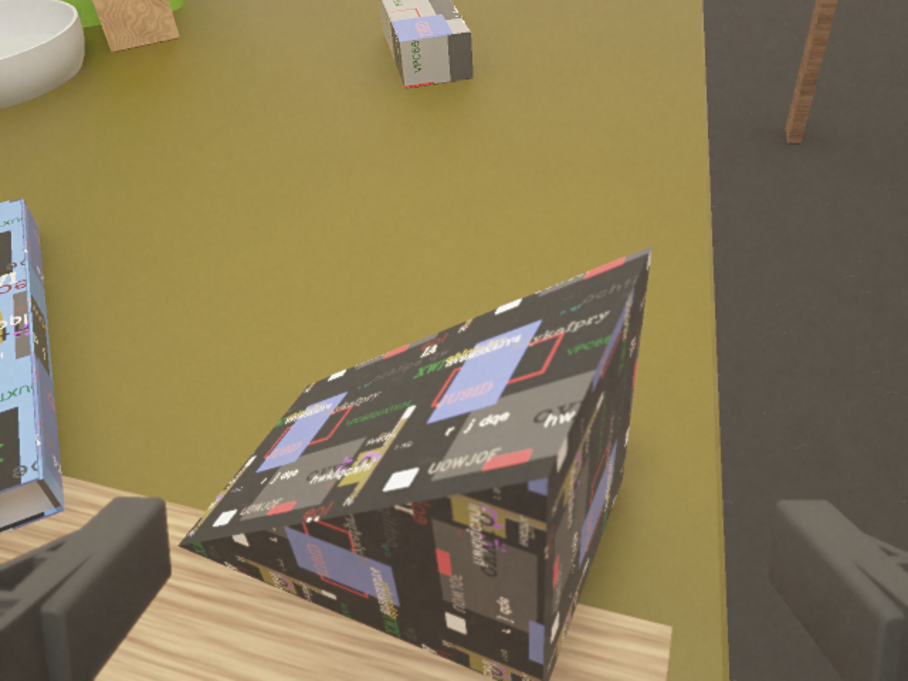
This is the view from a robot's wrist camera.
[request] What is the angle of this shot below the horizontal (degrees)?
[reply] Around 42°
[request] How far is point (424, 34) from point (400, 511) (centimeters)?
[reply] Around 36 cm
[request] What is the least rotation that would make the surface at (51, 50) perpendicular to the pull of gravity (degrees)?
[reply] Around 87°
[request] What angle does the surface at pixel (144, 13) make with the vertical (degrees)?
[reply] Around 0°
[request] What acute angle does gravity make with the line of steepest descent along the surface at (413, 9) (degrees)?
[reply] Around 90°
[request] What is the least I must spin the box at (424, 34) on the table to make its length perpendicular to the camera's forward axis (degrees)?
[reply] Around 78°
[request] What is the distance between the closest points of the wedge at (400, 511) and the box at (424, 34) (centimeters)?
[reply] Around 25 cm
